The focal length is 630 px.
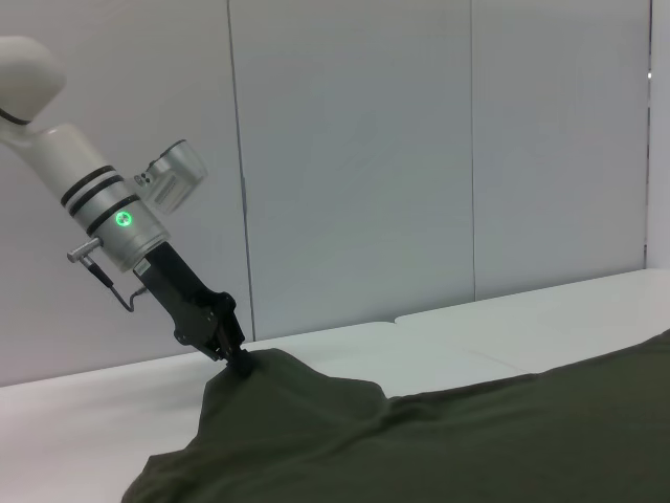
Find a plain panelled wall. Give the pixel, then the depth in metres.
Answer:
(419, 158), 0.987 metres

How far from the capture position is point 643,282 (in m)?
1.12

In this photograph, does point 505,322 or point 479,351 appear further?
point 505,322

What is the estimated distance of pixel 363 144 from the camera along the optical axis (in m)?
0.94

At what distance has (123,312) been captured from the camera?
824 millimetres

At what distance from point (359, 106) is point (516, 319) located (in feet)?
1.27

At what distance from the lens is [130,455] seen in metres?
0.56

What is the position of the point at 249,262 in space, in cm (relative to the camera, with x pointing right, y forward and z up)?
(-12.8, 88.8, -1.3)

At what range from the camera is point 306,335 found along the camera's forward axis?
913mm

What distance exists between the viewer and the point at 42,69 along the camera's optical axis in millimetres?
586

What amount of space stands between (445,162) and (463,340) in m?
0.31

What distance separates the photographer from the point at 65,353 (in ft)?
2.62

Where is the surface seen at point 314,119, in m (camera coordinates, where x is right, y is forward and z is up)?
(-0.038, 0.901, 0.189)

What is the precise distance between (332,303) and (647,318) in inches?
17.41

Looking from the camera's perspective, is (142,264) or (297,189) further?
(297,189)

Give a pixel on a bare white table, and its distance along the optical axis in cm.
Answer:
(93, 419), 64.8 cm

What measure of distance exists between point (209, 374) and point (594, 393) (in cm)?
42.6

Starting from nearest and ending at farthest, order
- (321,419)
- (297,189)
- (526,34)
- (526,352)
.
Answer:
1. (321,419)
2. (526,352)
3. (297,189)
4. (526,34)

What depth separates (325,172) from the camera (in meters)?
0.92

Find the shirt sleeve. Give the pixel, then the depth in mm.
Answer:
[284,393], 651 mm
